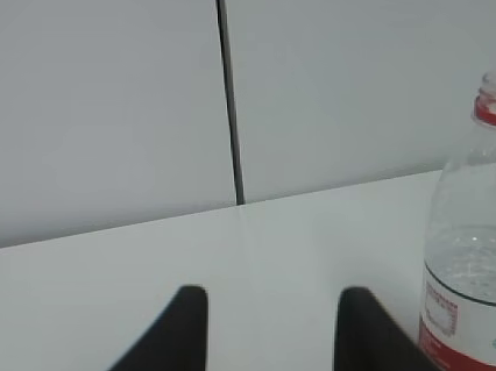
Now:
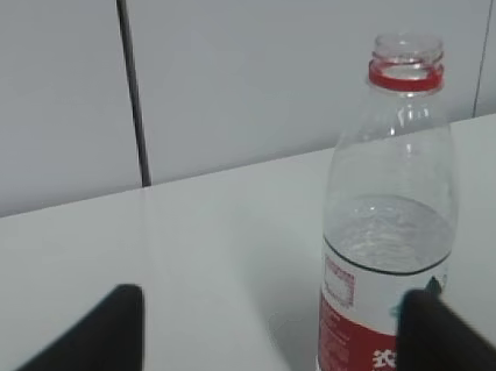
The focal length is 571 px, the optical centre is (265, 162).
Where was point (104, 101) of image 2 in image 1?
[204, 124]
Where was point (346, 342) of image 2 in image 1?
[446, 369]
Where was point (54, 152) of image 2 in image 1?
[158, 171]
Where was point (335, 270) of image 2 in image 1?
[437, 298]
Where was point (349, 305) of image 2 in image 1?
[451, 333]
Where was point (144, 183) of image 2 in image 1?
[239, 201]
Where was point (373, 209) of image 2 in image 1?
[475, 240]
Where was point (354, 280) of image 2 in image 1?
[457, 310]
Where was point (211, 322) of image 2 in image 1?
[306, 340]
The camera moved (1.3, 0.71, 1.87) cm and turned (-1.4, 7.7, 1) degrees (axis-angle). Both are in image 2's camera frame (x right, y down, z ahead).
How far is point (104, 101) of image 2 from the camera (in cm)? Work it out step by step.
Match in image 1: (204, 124)
Lens distortion: small
Corrected for the turn = (204, 124) rotated by (1.4, -7.7, -1) degrees = (124, 111)
Parallax in x = 124 - 104 = 20 px
Pixels from centre = 124 - 265 = -141 px
Depth = (focal length × move right - pixels from centre × move ahead) / parallax = (571 × 1.3 - (-141) × 1.87) / 20 = (742.3 - (-263.67)) / 20 = 1005.97 / 20 = 50.3 cm
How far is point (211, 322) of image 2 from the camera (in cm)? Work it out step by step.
Match in image 1: (306, 340)
Lens distortion: small
Corrected for the turn = (306, 340) rotated by (1.4, -7.7, -1) degrees = (232, 325)
Parallax in x = 232 - 211 = 21 px
Pixels from centre = 232 - 265 = -33 px
Depth = (focal length × move right - pixels from centre × move ahead) / parallax = (571 × 1.3 - (-33) × 1.87) / 21 = (742.3 - (-61.71)) / 21 = 804.01 / 21 = 38.3 cm
